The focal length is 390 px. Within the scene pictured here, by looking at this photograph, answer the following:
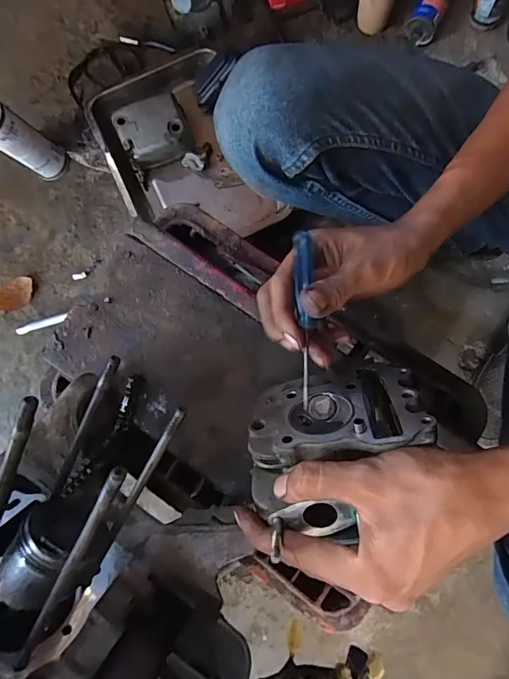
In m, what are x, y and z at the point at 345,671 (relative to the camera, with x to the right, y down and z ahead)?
(0.076, 0.267, 0.326)

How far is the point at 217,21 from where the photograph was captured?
2.243 feet

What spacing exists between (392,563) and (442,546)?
28 mm

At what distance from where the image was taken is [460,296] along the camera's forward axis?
0.624 m

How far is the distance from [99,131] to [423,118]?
1.804 ft

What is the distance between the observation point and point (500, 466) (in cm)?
20.9

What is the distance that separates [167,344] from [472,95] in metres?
0.384

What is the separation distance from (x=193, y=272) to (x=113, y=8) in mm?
702

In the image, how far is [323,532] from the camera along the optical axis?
256 millimetres

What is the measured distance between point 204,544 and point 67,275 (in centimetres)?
57.4

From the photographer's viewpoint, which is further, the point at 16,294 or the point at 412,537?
the point at 16,294

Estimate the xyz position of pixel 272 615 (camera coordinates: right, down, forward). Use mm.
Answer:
(35, 440, 651)

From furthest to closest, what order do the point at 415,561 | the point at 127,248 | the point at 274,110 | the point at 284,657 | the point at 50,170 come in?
1. the point at 50,170
2. the point at 284,657
3. the point at 127,248
4. the point at 274,110
5. the point at 415,561

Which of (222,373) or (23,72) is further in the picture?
(23,72)

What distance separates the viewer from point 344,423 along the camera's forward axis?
10.79 inches

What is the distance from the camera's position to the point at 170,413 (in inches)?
15.59

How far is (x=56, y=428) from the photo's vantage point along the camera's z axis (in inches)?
14.26

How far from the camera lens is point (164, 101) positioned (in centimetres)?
63.7

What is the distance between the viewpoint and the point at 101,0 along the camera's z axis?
2.363 feet

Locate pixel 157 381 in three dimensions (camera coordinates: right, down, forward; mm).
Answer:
(-93, 39, 399)

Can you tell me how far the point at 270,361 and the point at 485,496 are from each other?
21.7 cm

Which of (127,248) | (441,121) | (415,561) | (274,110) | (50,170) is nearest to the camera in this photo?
(415,561)
